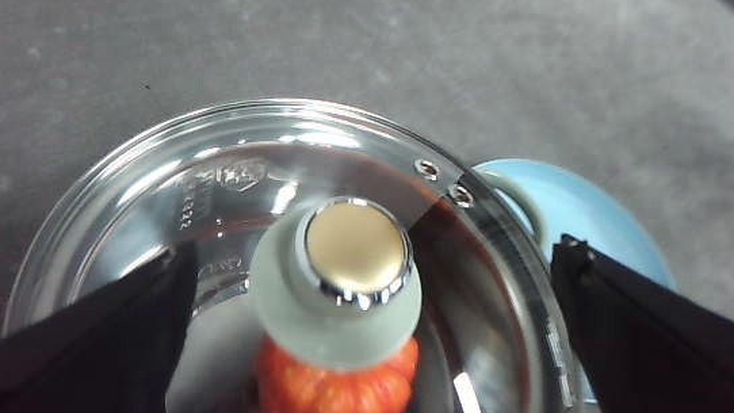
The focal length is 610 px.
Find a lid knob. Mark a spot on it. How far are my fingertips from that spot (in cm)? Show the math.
Where the fingertips would meet: at (376, 257), depth ≈ 13.3 cm
Lid knob: at (354, 251), depth ≈ 22.9 cm
Ahead = object depth − fingertip depth = 22.9 − 13.3 = 9.6 cm
Right of the fingertips ≈ -0.8 cm
Down from the fingertips ≈ 1.7 cm
Total distance = √(ahead² + right² + down²) = √(9.6² + (-0.8)² + 1.7²) = 9.8 cm
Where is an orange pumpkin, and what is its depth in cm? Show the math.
Location: (332, 409)
Edges: (259, 393), (409, 395)
Apparent span = √((409 − 259)² + (395 − 393)²) = 150 px
Physical span ≈ 7.3 cm
Distance from the camera = focal length × physical span / apparent span = 610 × 7.3 / 150 = 29.7 cm
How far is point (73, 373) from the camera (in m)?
0.086
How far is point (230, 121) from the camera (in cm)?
32.4
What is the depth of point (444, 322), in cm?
36.1
